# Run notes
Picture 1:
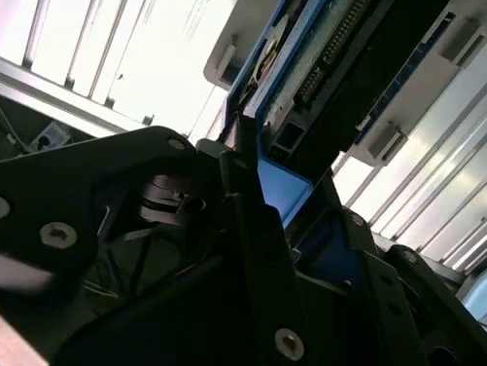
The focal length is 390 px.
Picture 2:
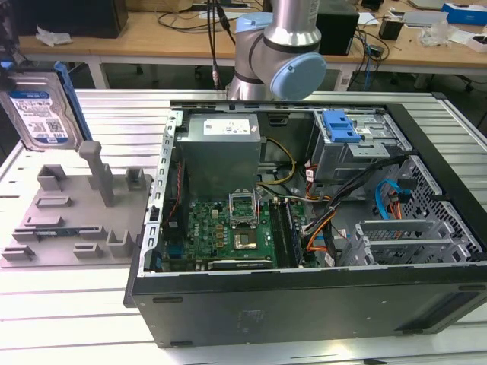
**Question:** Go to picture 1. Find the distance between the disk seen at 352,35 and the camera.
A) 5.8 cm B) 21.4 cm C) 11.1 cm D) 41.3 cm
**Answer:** C

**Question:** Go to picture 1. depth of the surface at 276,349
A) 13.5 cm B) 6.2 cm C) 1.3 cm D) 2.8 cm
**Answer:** B

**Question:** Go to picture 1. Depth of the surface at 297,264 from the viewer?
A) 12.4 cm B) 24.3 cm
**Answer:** A

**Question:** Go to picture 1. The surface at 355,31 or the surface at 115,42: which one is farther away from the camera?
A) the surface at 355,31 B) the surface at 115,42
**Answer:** B

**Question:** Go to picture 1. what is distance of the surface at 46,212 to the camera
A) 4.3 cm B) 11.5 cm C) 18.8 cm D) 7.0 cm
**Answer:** D

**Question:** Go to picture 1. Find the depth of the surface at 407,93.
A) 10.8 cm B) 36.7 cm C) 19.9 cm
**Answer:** B

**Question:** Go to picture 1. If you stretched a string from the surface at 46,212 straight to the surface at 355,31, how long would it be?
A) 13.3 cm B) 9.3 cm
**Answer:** B

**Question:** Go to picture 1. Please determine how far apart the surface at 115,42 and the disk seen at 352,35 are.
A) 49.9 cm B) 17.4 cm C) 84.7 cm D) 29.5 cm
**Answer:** D

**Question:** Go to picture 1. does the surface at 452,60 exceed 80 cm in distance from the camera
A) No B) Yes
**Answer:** A

